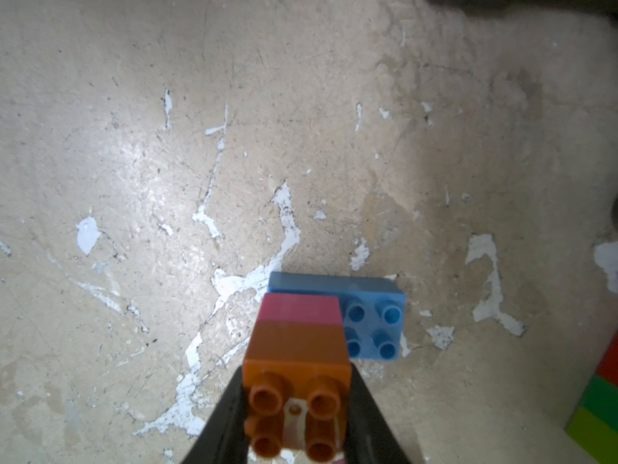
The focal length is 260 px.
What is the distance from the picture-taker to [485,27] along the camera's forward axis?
0.406 feet

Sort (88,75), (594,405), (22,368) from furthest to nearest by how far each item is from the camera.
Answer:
1. (594,405)
2. (22,368)
3. (88,75)

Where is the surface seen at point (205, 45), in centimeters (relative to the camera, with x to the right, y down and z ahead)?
(-4.7, -7.8, 11.4)

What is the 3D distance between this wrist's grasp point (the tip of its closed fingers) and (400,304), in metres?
0.058

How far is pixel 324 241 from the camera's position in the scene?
13.4 centimetres

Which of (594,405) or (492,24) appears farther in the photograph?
(594,405)

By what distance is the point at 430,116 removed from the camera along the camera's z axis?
128mm

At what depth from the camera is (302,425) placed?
0.079m

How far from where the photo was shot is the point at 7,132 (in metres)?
0.111

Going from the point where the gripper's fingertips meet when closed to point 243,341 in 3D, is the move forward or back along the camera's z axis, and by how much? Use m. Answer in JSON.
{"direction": "forward", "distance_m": 0.044}

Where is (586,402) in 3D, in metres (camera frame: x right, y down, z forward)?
(0.158, 0.091, 0.161)

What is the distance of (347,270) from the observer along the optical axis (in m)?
0.138

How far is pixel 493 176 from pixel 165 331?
184 mm

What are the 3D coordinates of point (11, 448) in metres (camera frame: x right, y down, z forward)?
(-0.172, 0.117, 0.139)

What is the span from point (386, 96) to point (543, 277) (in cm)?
12.3

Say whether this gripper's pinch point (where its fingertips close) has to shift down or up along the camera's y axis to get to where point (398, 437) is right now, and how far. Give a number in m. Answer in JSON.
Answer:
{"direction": "down", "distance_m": 0.063}

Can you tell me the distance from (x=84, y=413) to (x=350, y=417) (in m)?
0.160

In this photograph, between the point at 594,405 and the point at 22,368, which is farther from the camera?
the point at 594,405

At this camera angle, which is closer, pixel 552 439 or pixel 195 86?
pixel 195 86

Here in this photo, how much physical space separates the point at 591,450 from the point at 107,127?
29.6 cm

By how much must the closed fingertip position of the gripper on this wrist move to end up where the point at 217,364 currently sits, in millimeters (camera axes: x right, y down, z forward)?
(-45, 18, 45)

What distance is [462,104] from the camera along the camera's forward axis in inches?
5.07

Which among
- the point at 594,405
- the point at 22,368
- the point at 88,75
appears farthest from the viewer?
the point at 594,405

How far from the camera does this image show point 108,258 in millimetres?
125

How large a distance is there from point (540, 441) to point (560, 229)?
0.121 m

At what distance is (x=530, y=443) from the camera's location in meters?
0.167

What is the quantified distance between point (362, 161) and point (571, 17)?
11.0cm
